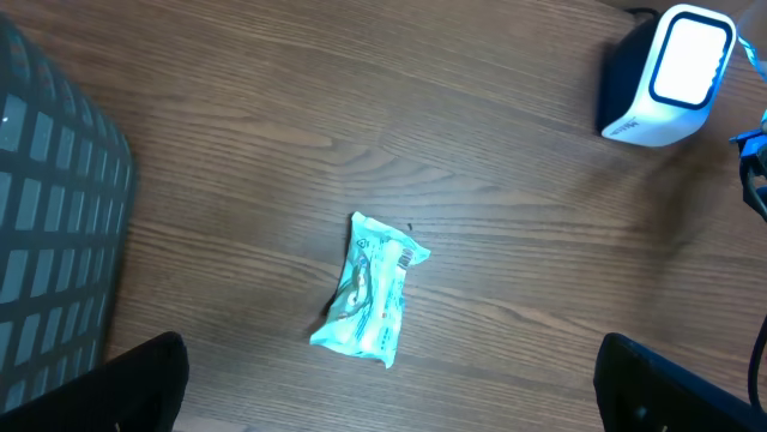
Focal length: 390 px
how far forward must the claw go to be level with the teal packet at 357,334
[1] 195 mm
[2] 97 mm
[1] 195 mm
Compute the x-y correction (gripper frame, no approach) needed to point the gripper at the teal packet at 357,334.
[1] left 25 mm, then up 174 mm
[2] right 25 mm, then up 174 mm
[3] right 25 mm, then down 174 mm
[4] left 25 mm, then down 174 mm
[4] left 25 mm, then down 174 mm
